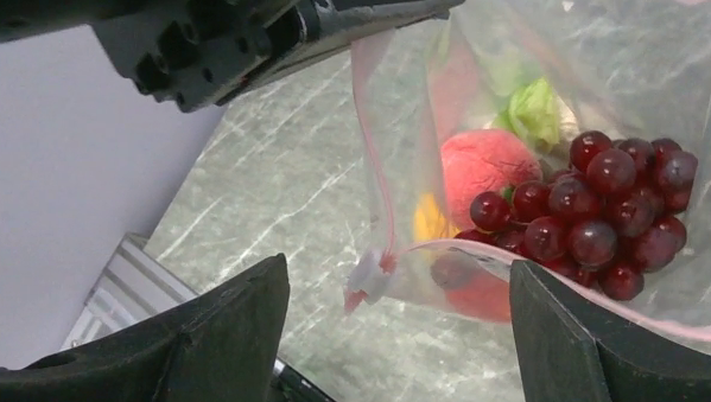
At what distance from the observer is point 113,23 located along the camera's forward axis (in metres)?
0.130

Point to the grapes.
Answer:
[601, 210]

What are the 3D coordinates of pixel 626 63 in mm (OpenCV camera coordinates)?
(242, -123, 434)

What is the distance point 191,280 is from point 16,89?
24.2 cm

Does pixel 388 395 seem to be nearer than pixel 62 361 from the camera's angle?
No

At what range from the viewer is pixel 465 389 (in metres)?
0.417

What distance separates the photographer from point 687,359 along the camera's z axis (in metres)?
0.069

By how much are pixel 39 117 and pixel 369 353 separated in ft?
1.254

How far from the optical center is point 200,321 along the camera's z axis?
9.8 cm

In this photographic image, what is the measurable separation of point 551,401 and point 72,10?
0.392 ft

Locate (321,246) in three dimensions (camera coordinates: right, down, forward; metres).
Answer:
(-0.033, 0.045, 0.524)

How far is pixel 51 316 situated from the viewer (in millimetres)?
625

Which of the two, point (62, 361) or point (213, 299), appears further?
point (213, 299)

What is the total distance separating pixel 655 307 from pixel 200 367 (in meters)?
0.380

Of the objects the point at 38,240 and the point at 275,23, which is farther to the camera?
the point at 38,240

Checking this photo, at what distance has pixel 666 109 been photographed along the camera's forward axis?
1.334ft

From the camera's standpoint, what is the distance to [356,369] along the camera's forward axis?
46.7 centimetres

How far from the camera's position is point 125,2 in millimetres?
111
